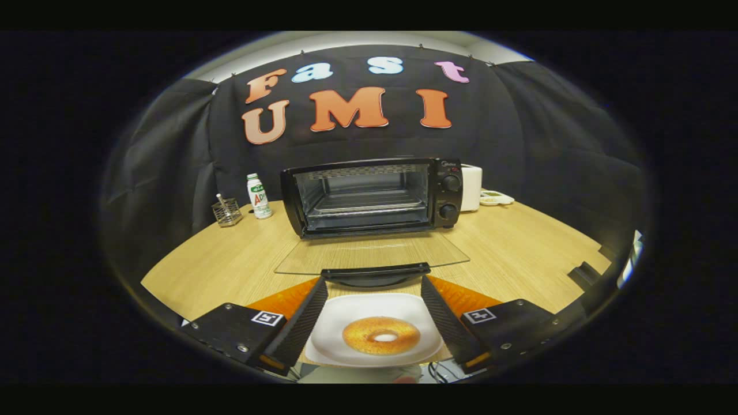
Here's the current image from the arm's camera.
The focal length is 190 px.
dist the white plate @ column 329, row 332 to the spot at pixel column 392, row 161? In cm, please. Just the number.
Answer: 33.7
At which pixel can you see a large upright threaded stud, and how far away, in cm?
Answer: Not in view.
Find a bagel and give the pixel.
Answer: column 381, row 335
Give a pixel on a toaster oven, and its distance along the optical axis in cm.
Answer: column 369, row 196, 51.2 centimeters
